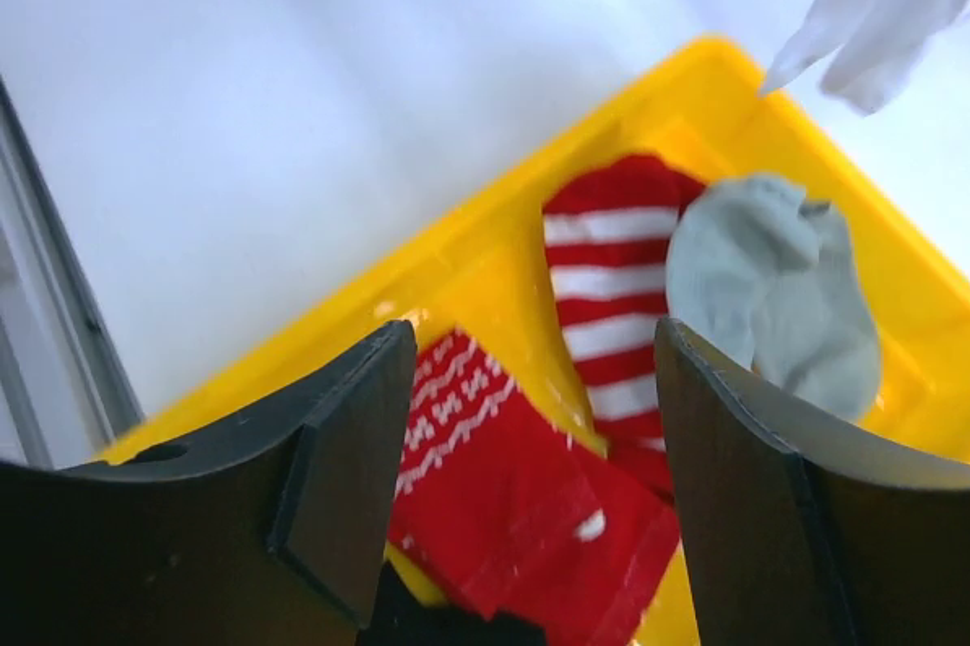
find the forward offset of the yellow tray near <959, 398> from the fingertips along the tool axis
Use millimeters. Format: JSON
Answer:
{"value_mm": 78}
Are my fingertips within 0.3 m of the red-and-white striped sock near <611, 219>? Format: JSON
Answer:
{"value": true}
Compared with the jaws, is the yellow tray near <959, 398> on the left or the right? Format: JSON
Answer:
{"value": "right"}
